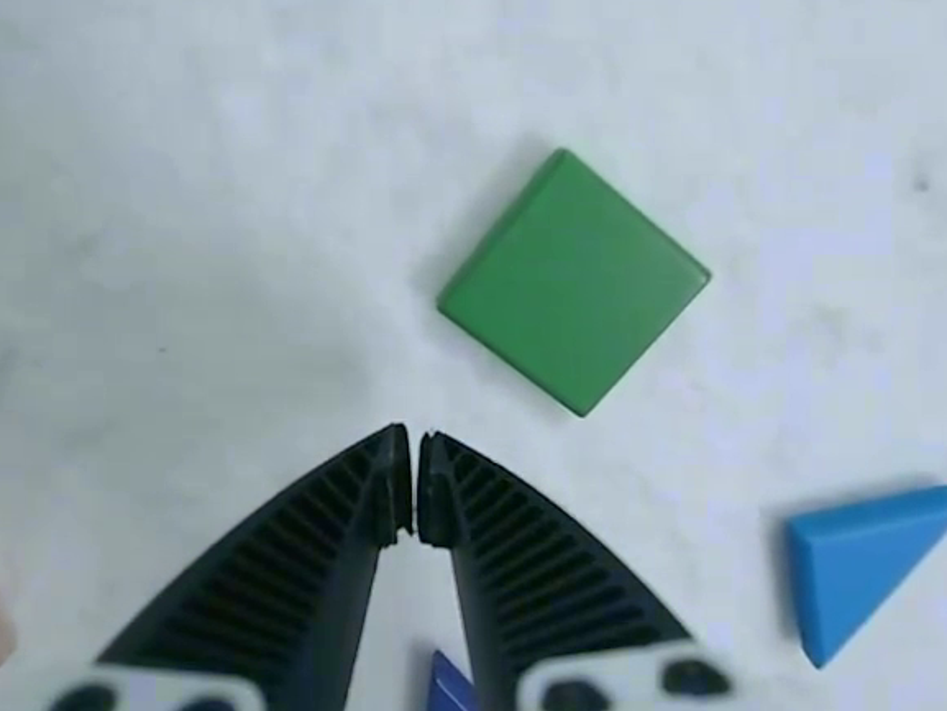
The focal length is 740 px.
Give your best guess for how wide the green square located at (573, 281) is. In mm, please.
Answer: roughly 36 millimetres
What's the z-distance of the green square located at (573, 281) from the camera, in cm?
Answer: Estimated at 13.5 centimetres.
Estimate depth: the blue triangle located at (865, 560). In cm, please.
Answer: About 15.5 centimetres from the camera.
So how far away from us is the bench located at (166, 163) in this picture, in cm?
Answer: Looks like 13.9 centimetres.
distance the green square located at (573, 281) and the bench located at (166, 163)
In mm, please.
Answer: Around 79 millimetres.
